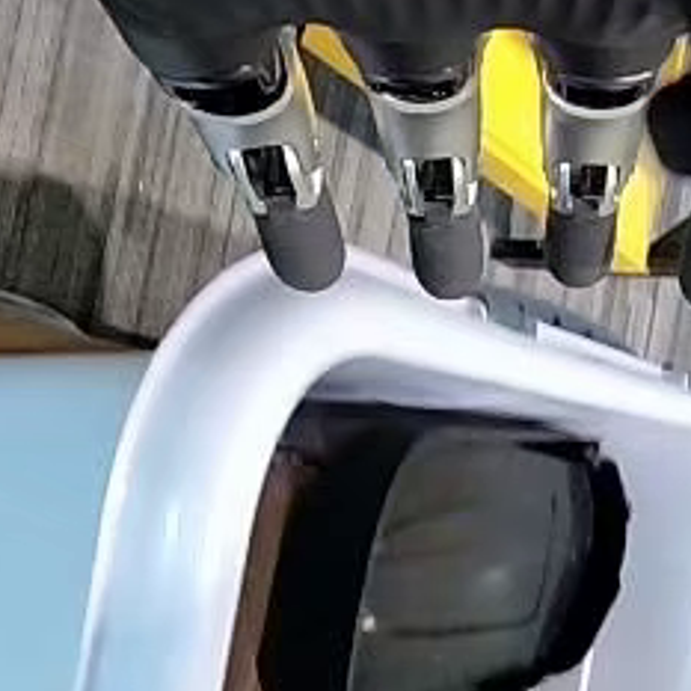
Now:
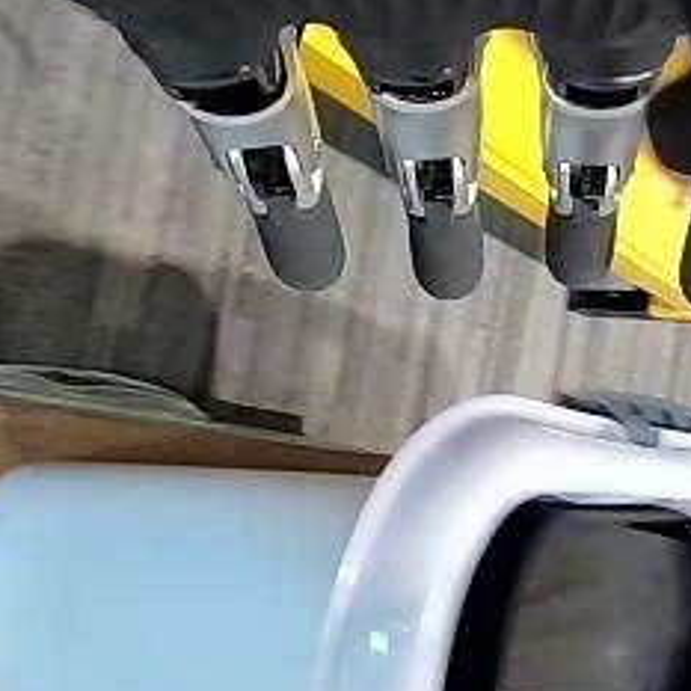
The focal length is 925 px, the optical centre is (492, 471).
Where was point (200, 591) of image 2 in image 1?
[23, 483]
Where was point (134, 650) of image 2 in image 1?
out of view
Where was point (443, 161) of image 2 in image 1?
on the gripper
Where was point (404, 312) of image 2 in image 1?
hidden
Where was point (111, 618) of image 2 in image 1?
out of view
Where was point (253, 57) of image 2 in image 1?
on the gripper
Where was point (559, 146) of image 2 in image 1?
on the gripper
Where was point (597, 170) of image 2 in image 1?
on the gripper
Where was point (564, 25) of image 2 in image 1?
on the gripper
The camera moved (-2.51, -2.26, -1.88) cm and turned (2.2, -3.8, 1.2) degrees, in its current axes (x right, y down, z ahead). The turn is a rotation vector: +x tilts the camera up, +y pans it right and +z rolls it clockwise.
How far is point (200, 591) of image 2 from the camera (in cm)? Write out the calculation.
Same point in image 1: (23, 483)
Lens distortion: small
Without the rotation = (23, 483) rotated by (-2.2, 3.8, -1.2) degrees = (98, 527)
Parallax in x = 98 - 200 = -102 px
Pixels from centre = 98 - 492 = -394 px
Depth = (focal length × move right - pixels from centre × move ahead) / parallax = (925 × (-2.51) - (-394) × (-1.88)) / (-102) = (-2321.75 - 740.72) / (-102) = -3062.47 / (-102) = 30.0 cm
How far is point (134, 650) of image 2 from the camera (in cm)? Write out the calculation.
Same point in image 1: out of view, so can't triangulate
Estimated depth ≈ 32.5 cm
